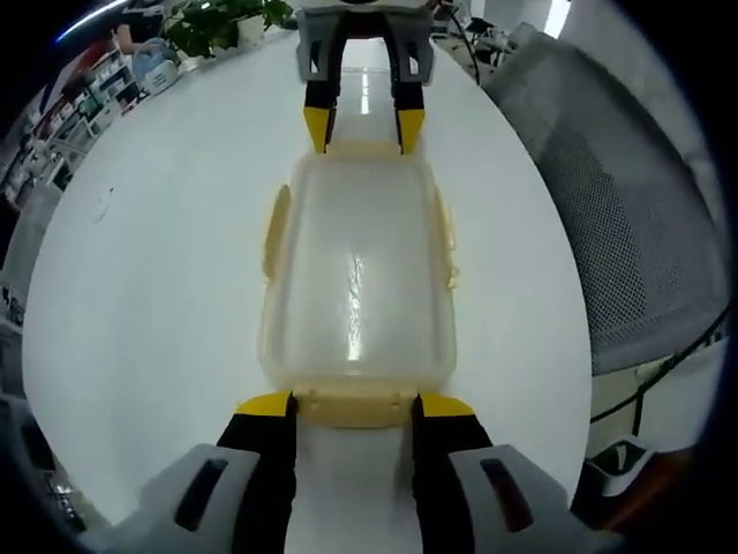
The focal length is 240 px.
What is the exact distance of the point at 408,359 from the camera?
0.422 ft

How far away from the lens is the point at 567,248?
6.45 inches

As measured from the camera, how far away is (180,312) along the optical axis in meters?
0.143

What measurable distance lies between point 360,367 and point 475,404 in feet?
0.249

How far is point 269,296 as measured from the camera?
144 mm

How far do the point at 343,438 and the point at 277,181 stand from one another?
192 mm

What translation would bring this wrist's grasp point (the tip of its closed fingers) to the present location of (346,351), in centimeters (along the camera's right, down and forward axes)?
(-0.7, -1.1, 0.6)

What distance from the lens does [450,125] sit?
216 mm

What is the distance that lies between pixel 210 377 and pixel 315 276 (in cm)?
10.0

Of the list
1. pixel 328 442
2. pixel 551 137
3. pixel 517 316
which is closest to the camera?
pixel 328 442

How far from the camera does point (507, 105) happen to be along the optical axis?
26.0cm

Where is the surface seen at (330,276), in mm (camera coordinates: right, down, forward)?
(-21, -2, 146)

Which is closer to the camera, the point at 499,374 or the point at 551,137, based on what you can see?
the point at 499,374

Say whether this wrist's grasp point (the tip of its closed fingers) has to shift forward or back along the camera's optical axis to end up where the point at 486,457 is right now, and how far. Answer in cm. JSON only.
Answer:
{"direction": "back", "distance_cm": 7.1}

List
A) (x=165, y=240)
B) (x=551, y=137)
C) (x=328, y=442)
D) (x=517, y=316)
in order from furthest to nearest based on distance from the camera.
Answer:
(x=551, y=137) → (x=165, y=240) → (x=517, y=316) → (x=328, y=442)

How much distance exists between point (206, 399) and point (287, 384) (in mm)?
64

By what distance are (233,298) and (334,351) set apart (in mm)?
79

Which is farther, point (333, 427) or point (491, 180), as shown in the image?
point (491, 180)

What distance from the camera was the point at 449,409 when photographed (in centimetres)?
8.8

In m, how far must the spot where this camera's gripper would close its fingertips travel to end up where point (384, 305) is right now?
0.041

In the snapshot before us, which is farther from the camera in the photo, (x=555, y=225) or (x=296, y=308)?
(x=555, y=225)

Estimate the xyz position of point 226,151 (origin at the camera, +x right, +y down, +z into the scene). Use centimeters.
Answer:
(-14.6, -13.5, 20.3)

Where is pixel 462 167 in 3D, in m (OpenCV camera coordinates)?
(0.088, -0.100, 0.190)

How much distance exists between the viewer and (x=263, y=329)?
0.452 feet

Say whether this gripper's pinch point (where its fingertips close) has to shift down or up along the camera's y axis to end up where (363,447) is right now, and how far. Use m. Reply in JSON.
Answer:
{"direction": "down", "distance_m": 0.045}

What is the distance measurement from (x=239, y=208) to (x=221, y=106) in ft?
0.792

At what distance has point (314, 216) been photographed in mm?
162
